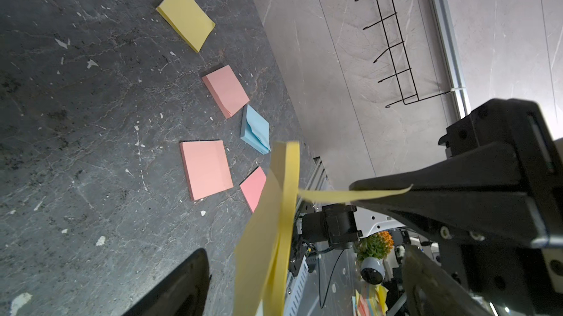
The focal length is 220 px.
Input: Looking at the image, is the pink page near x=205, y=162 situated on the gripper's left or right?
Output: left
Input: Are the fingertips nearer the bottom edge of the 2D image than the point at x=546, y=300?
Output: no
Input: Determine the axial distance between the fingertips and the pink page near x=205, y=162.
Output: ~20.5 cm
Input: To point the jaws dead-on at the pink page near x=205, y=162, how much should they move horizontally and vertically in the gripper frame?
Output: left: 14.7 cm; down: 8.2 cm
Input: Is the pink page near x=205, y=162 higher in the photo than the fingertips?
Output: yes
